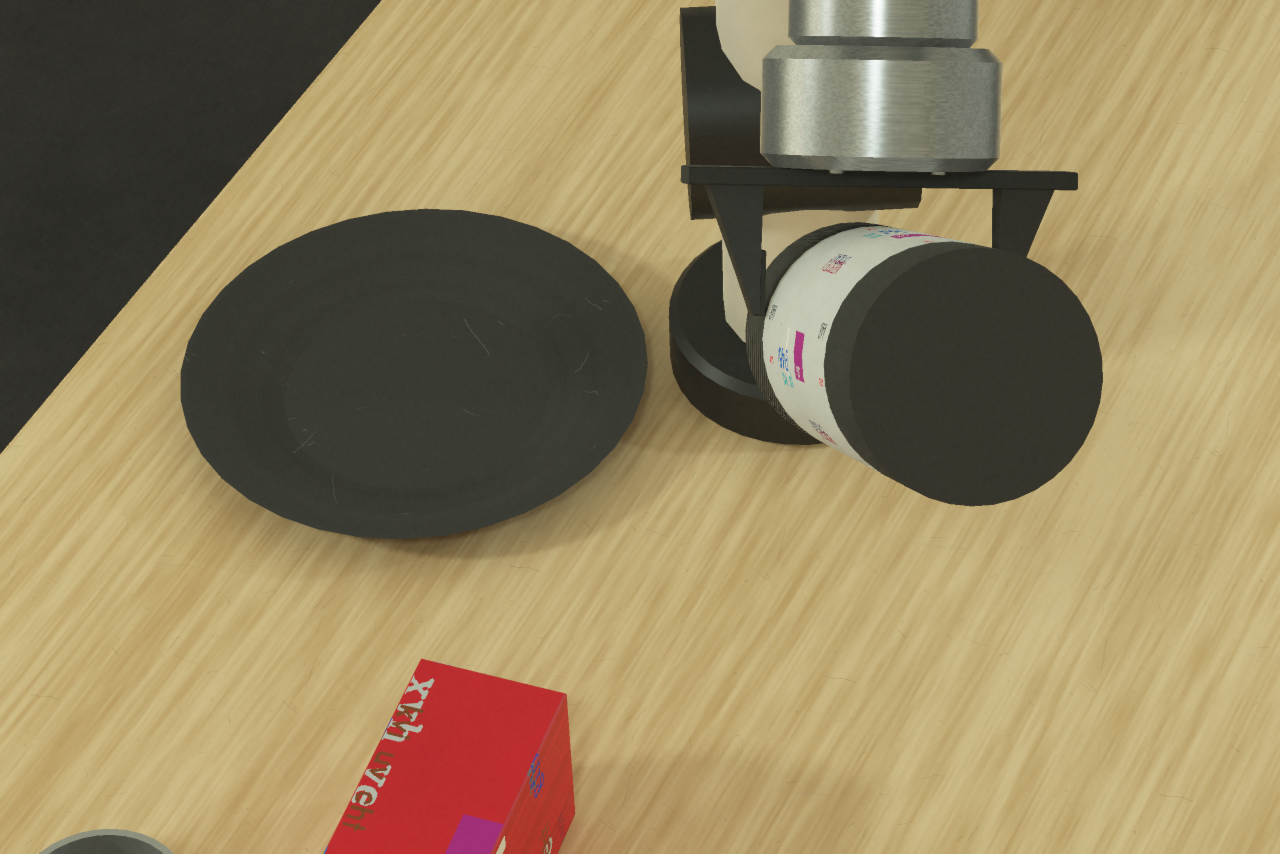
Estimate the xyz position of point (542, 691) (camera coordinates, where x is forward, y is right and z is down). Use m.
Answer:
(1.520, -0.040, 0.107)

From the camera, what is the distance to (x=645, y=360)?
1735 mm

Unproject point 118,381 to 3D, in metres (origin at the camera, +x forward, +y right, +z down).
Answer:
(1.766, -0.246, -0.021)

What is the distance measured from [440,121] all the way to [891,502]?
34.5cm

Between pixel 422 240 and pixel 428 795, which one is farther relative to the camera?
pixel 422 240

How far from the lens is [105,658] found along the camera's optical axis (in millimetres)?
1646

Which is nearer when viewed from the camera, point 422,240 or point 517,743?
point 517,743

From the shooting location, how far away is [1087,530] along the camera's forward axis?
66.13 inches

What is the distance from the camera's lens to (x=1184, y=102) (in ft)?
6.17

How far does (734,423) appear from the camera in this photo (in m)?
1.72

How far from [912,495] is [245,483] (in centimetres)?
30.2

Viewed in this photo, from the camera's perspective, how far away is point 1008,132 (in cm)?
186.9

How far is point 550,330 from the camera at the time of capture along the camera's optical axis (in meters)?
1.77

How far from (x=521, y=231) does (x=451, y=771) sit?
0.39 m

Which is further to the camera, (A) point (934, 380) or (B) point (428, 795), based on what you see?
(B) point (428, 795)

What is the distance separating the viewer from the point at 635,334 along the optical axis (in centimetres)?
174.8

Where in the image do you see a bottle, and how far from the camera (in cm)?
(928, 359), 109.3 cm

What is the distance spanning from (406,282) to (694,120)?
0.792ft
